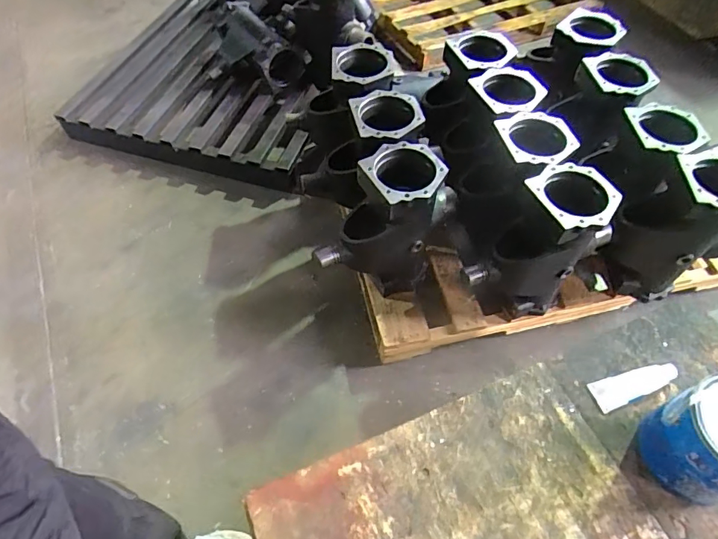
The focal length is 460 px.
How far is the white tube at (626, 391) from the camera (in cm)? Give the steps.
Endpoints: (594, 400), (672, 364)
Physical span ~ 15.2 cm
Apparent span = sqrt((672 - 594)**2 + (400 - 364)**2) = 86 px
Distance = focal length * physical span / apparent span = 460 * 15.2 / 86 = 81.3 cm
